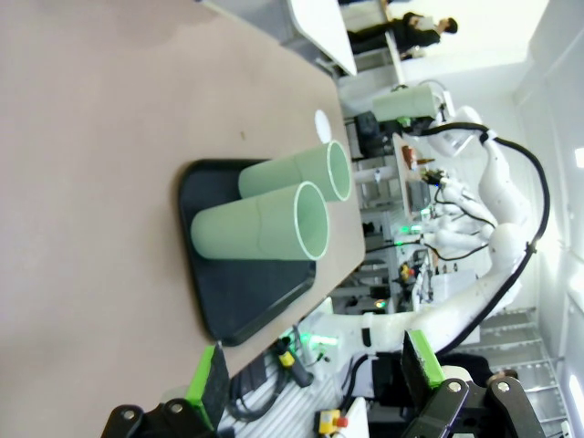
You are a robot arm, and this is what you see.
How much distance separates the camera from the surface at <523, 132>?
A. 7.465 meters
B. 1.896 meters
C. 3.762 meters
C

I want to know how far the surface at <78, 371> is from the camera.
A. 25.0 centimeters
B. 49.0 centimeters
A

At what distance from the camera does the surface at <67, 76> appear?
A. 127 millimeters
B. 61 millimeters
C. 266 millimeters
C

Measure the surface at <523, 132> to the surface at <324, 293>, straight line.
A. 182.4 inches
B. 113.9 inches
A

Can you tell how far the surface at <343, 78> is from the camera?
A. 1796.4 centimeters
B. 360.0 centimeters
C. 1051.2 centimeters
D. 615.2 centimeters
B

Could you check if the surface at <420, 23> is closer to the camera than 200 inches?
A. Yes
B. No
A

